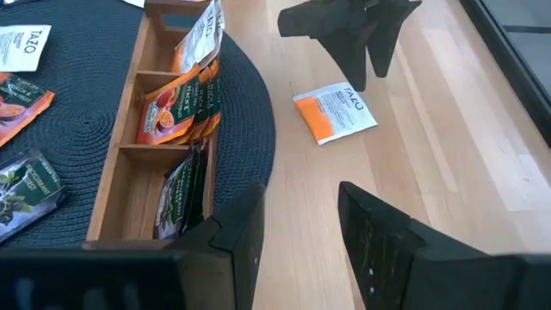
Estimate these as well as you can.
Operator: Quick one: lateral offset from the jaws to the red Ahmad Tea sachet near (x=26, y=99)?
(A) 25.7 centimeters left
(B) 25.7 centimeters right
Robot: A
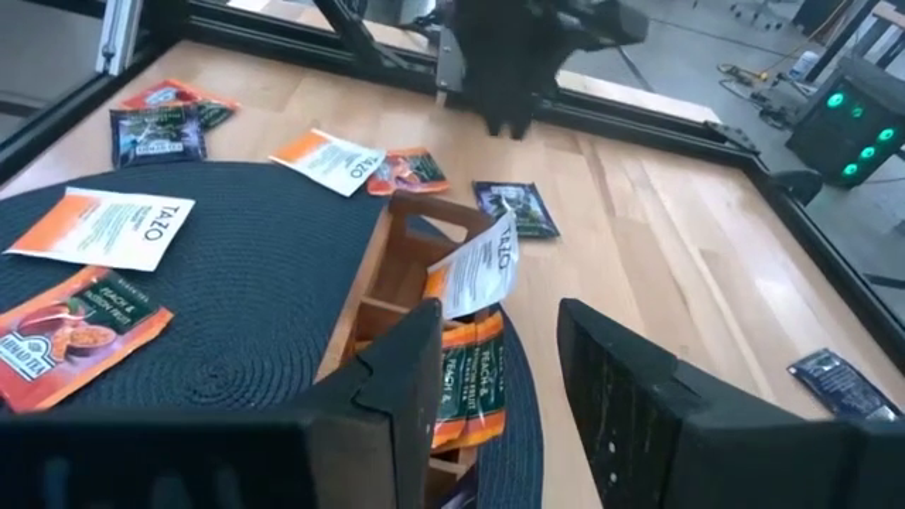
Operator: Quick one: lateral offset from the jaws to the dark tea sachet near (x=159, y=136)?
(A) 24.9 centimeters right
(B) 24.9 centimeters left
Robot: B
